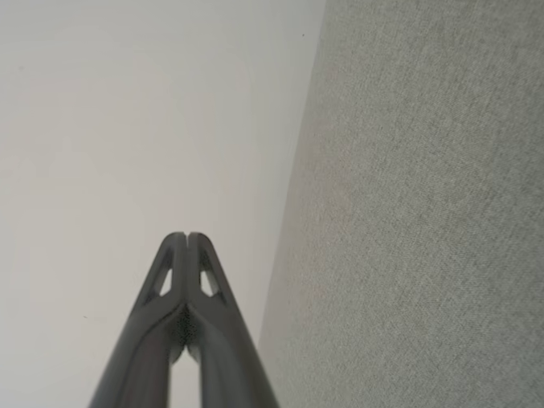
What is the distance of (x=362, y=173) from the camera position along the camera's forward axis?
272 millimetres

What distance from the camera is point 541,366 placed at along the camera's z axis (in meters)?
0.162

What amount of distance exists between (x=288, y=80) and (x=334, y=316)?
382 mm

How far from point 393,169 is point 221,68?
38.1 cm

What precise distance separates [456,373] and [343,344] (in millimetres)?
112

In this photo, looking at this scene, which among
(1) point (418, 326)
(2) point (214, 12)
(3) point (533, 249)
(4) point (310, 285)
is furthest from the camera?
(2) point (214, 12)

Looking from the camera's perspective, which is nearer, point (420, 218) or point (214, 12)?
point (420, 218)

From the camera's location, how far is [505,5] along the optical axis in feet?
0.548

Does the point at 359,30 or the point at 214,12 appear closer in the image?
the point at 359,30

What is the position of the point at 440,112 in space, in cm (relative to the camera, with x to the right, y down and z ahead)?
(7.8, -4.3, 20.3)

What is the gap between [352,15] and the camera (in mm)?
288

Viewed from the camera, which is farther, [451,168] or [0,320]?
[0,320]

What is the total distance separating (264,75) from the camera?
576mm

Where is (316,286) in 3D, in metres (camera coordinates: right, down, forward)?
(0.035, 0.069, 0.352)

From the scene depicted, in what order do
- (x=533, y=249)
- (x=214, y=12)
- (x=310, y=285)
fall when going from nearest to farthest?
(x=533, y=249), (x=310, y=285), (x=214, y=12)

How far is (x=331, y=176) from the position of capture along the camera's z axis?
0.319 metres

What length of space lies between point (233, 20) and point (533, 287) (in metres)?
0.481

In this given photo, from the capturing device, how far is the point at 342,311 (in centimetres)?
30.3

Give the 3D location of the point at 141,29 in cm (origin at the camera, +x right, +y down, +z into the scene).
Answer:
(-17.2, -23.5, 49.4)

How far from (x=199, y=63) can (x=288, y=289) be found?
32.9 centimetres

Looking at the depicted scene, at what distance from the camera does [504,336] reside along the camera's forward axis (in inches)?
6.96

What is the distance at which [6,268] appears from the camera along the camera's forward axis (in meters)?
0.590

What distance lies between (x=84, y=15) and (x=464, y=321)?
0.514 meters
